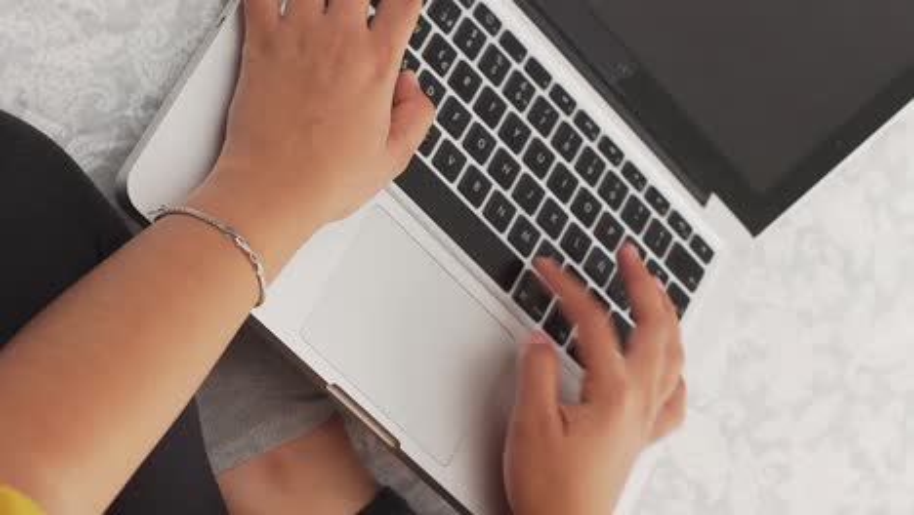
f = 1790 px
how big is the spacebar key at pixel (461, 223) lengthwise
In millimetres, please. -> 83 millimetres
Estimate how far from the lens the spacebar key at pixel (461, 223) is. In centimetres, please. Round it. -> 96 centimetres
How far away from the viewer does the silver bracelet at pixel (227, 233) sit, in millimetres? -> 868 millimetres
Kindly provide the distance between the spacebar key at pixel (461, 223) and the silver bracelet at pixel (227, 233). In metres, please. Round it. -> 0.14 metres
